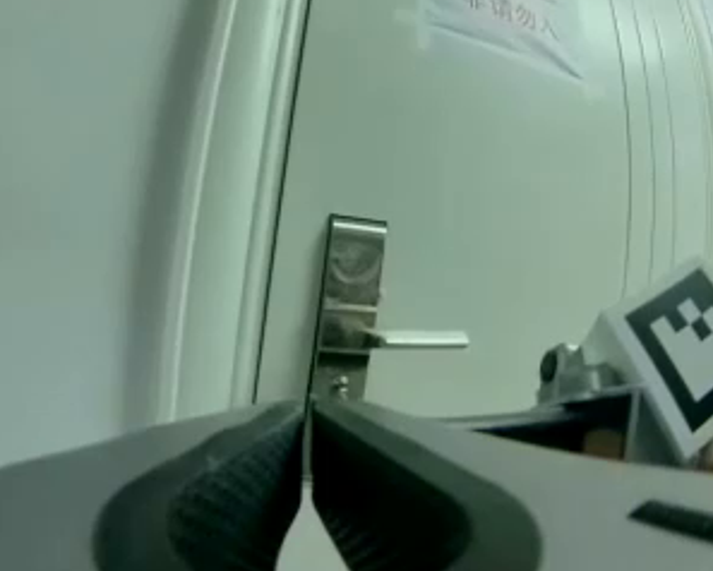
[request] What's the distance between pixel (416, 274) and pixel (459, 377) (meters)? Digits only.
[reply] 0.149
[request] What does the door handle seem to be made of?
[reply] Shiny metal
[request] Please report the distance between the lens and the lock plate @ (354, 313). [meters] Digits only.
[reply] 0.408
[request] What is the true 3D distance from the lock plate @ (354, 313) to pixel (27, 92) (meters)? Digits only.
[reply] 0.474
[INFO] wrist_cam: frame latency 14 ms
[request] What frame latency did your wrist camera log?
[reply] The logged frame latency was 14 ms.
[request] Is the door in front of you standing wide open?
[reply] No, it looks closed.
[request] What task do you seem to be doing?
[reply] Possibly opening a door
